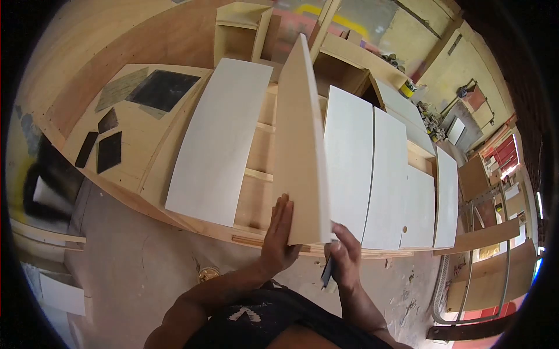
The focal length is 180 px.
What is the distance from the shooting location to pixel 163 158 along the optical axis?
1.493 feet

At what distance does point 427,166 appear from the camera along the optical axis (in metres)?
0.86

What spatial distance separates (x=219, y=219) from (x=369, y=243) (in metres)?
0.57

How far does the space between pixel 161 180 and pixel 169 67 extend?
0.55 m

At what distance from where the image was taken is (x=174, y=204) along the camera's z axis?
0.49 meters

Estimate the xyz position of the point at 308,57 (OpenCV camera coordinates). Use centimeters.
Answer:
(7.8, -32.1, 42.4)

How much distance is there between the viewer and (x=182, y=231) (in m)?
1.13

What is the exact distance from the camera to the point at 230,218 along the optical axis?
1.776 feet

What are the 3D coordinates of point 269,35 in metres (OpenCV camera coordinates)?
(-0.153, -1.849, 1.889)

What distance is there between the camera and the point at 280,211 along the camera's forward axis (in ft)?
1.18

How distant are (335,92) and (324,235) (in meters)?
0.70

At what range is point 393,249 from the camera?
2.102 ft

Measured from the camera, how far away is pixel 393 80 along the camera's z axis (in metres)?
1.63

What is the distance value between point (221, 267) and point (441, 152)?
1.73m

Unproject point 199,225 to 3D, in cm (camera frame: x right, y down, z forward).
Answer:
(-56.8, 37.9, 113.2)

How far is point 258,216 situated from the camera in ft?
2.01

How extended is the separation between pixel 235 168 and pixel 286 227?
1.032 feet

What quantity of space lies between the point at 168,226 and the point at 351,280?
128.0 centimetres
